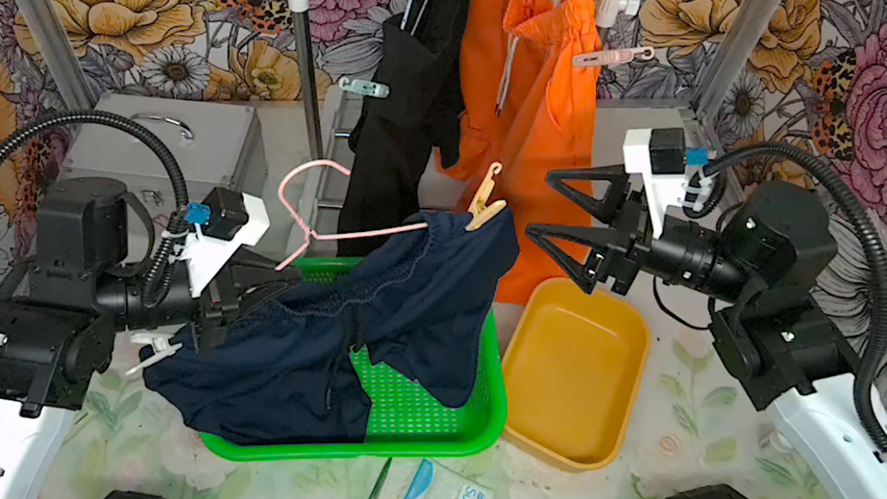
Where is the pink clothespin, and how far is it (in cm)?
(583, 58), 67.4 cm
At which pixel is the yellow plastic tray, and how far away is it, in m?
(576, 354), 0.930 m
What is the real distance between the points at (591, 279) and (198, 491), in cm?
56.3
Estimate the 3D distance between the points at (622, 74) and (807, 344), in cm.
79.5
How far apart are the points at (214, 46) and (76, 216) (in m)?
0.747
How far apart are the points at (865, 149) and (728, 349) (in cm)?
54.5
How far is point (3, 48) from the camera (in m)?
1.009
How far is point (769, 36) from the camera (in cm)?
109.1
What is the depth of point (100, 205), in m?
0.492
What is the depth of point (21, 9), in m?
1.056
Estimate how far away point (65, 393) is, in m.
0.448
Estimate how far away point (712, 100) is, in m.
1.244
